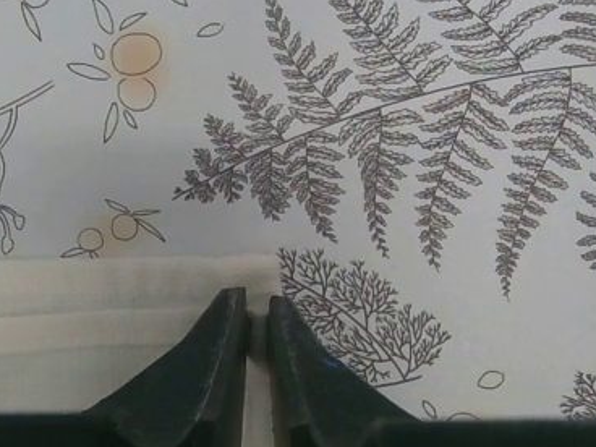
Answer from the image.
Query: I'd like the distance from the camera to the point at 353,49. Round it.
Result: 16 cm
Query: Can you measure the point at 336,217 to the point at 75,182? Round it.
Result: 7 cm
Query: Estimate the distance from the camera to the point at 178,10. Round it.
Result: 16 cm
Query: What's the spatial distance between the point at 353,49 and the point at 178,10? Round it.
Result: 4 cm
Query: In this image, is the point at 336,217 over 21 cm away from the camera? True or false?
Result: false
